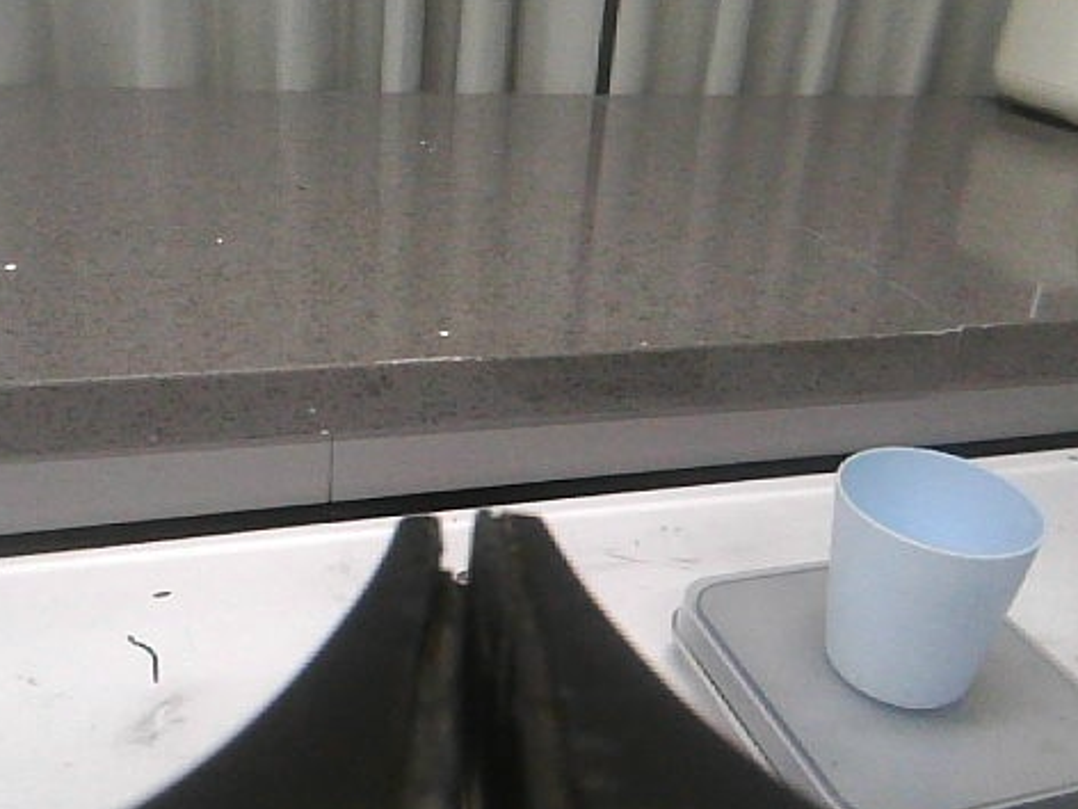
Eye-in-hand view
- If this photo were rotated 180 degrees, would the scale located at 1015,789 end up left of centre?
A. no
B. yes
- B
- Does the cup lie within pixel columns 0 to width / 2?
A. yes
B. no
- B
